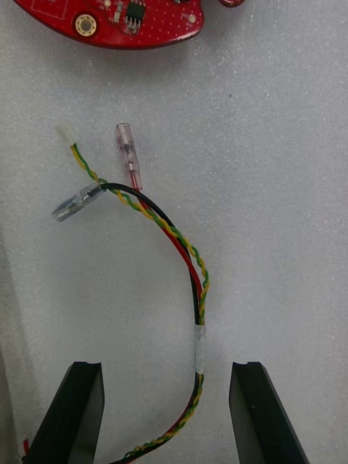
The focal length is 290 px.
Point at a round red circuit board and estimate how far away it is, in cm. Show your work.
Pixel: (122, 22)
Endpoints: (44, 24), (202, 24)
Span in the image = 202 − 44 = 158 px
True span ≈ 4.6 cm
Depth = focal length × true span / span in the image = 290 × 4.6 / 158 = 8.4 cm
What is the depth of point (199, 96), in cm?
10.1
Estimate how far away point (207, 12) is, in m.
0.094
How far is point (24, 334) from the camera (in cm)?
12.4
